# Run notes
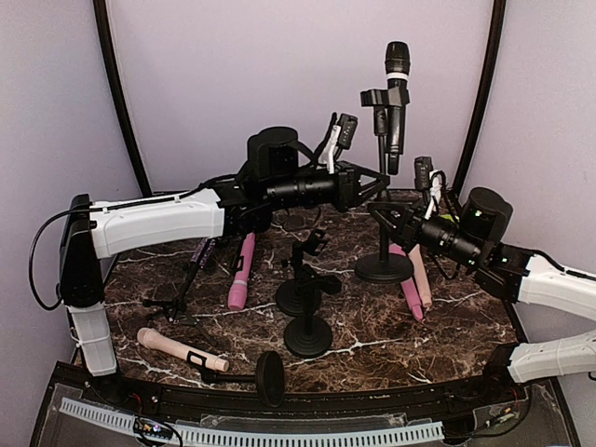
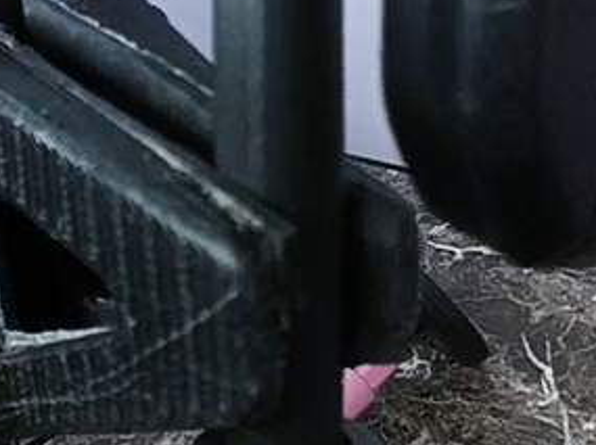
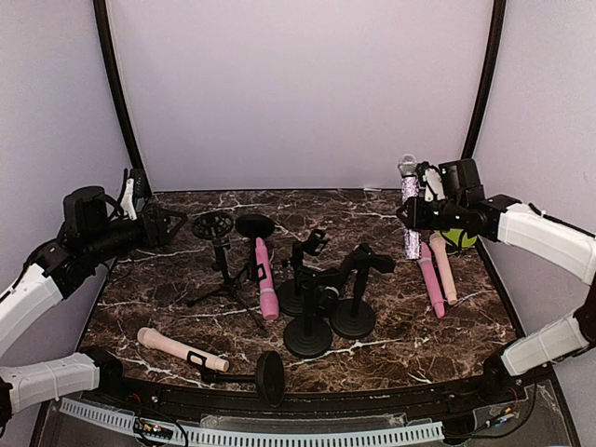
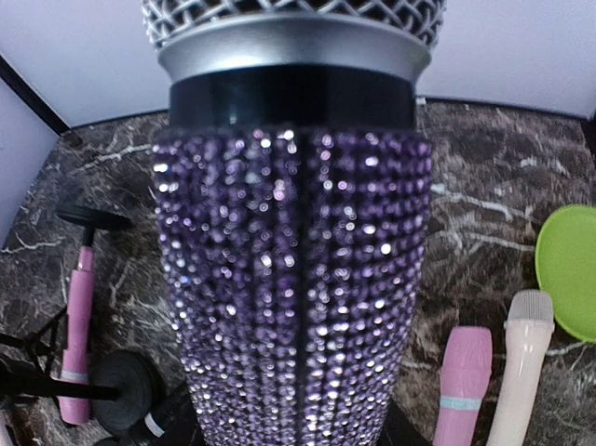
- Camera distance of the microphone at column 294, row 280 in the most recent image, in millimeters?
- 50 mm.
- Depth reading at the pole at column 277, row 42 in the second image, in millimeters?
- 52 mm.
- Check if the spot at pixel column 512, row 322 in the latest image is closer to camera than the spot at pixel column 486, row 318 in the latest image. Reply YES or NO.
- YES.
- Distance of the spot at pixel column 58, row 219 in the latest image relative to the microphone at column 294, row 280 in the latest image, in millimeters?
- 637 mm.
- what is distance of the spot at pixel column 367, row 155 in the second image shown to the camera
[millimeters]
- 938 mm.
